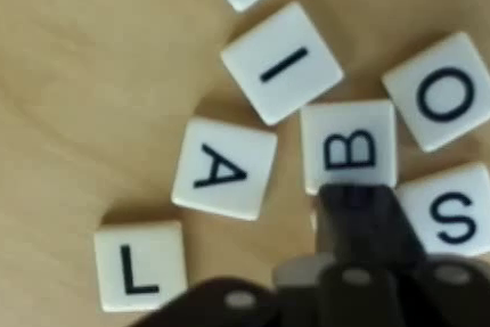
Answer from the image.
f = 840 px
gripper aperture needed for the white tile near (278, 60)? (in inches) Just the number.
0.7
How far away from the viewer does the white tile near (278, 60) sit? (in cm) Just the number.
16.6
